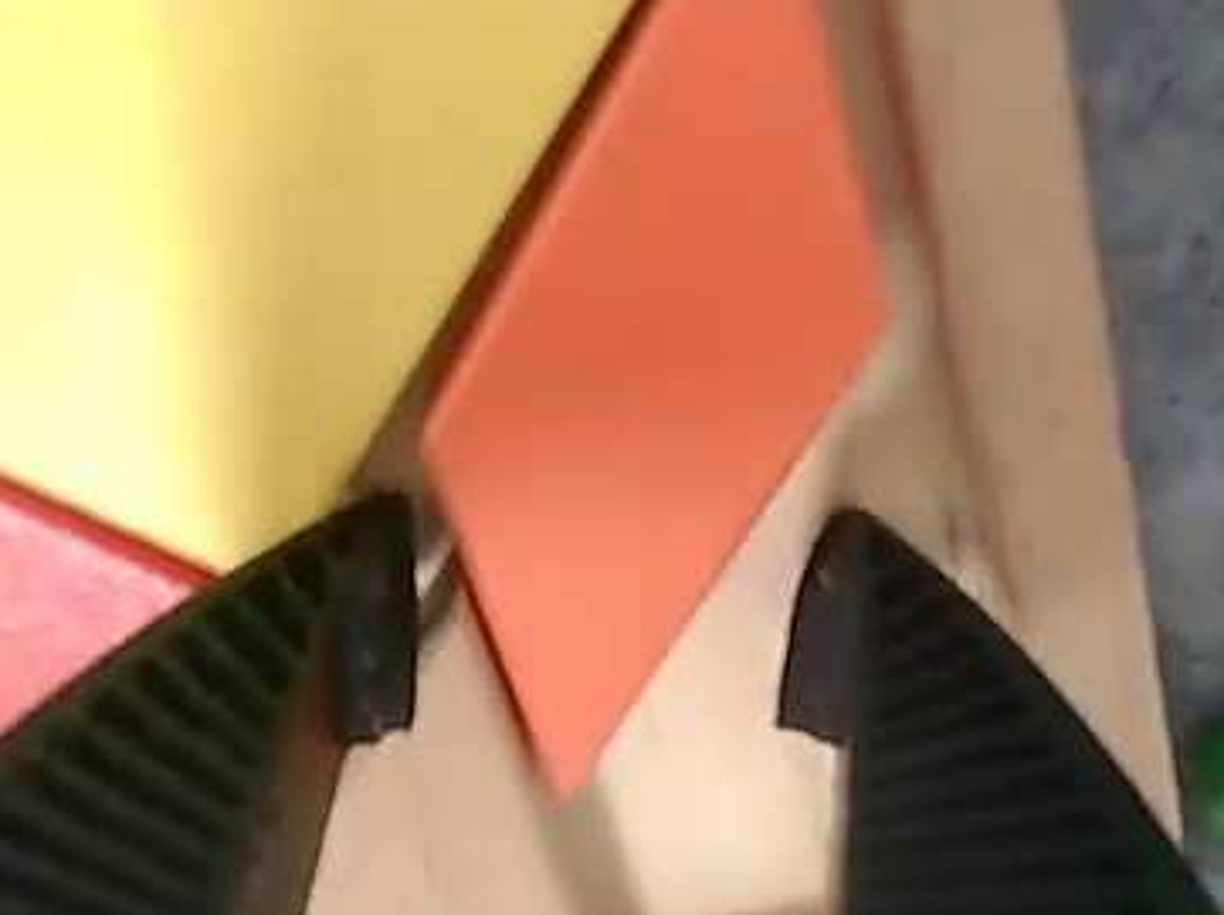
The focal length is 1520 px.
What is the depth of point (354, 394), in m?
0.110
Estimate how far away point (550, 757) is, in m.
0.127
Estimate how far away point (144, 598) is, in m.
0.117
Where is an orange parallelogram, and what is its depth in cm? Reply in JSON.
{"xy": [666, 401], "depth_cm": 11.3}
